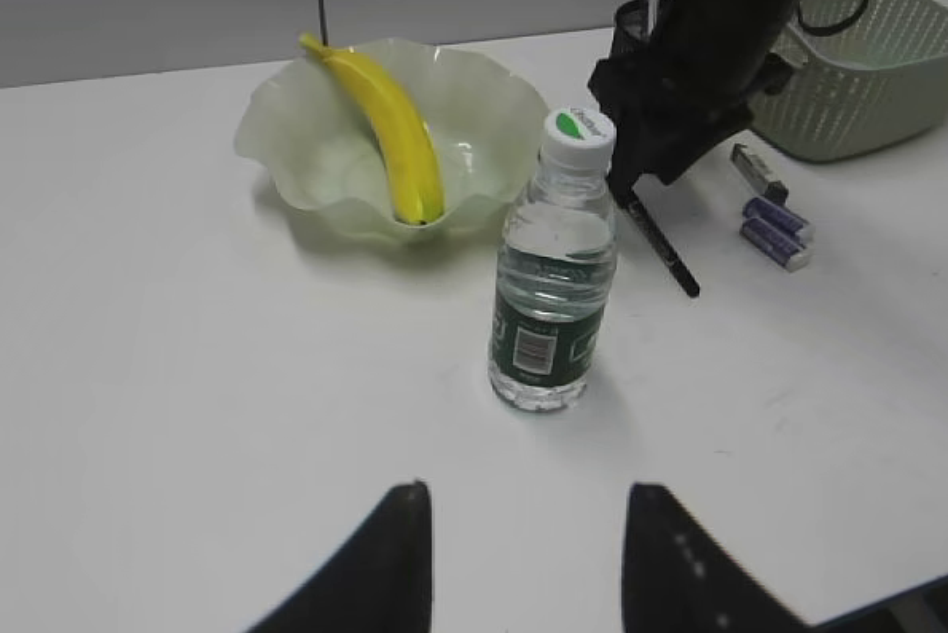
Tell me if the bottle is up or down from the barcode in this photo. Up.
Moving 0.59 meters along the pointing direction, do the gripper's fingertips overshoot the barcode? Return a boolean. True
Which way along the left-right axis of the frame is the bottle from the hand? Right.
